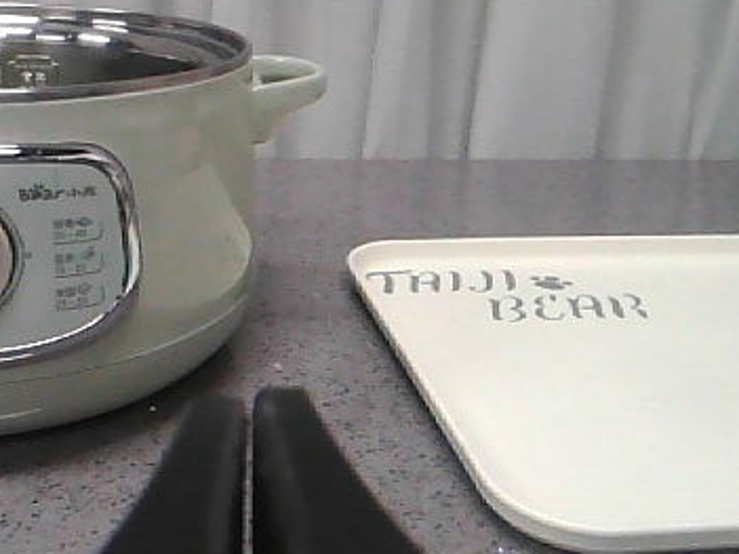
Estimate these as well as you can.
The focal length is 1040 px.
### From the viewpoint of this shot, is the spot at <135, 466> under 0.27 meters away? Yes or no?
no

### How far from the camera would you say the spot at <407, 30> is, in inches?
I'd say 30.6 inches.

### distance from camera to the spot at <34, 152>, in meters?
The camera is 0.321 meters from the spot at <34, 152>.

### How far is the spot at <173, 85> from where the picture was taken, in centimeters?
That's 35.6 centimeters.

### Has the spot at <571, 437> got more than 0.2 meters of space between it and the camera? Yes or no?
yes

